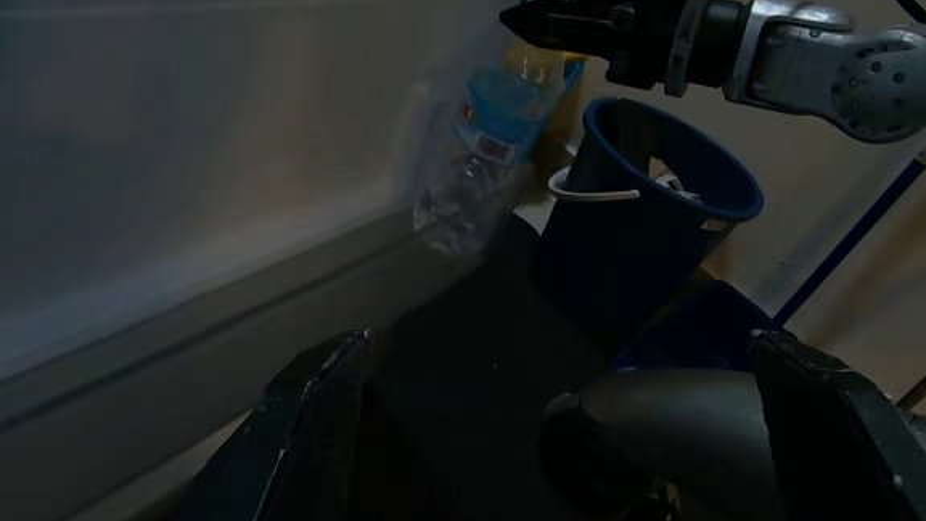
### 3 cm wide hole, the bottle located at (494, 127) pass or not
No

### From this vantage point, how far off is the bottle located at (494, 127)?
Around 16.6 in

